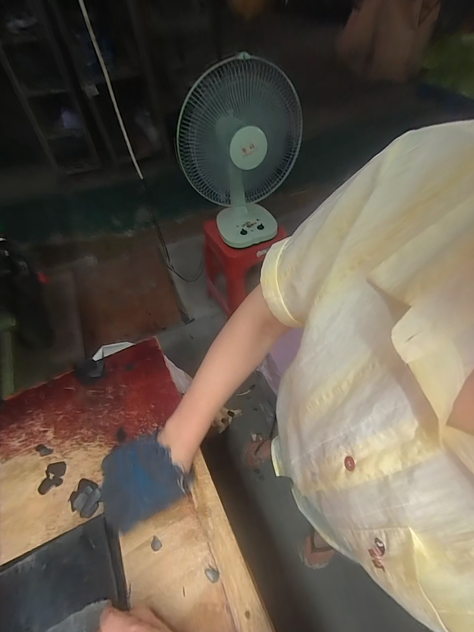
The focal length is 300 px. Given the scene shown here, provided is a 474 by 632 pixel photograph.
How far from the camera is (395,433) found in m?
0.22

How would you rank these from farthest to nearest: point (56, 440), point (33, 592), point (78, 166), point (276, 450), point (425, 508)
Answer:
point (78, 166) > point (276, 450) > point (56, 440) > point (33, 592) > point (425, 508)

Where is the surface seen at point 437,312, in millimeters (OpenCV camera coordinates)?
(109, -2, 162)

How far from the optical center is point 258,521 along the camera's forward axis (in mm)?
1069

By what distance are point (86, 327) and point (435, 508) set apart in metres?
1.90

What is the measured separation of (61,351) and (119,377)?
1065 mm

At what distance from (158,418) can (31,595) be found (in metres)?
0.24

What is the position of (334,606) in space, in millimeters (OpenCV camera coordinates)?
(286, 856, 877)

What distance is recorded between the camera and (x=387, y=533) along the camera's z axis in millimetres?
228

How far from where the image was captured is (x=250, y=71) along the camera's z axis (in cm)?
79.5

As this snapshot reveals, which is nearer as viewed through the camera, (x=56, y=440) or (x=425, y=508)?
(x=425, y=508)

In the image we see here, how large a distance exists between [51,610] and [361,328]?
18.22 inches

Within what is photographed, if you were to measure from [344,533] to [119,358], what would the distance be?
0.43 meters

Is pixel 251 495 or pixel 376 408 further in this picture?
pixel 251 495

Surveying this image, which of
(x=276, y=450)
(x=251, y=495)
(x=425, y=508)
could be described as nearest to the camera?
(x=425, y=508)

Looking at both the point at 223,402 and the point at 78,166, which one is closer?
the point at 223,402

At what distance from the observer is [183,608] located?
34.5 cm

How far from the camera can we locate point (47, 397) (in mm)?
502

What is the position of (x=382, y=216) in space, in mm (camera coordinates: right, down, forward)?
(101, -69, 208)

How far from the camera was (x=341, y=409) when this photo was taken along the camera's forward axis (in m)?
0.26

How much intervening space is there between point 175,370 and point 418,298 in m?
0.80

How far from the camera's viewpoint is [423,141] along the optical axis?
196 millimetres

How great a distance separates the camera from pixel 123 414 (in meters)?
0.48
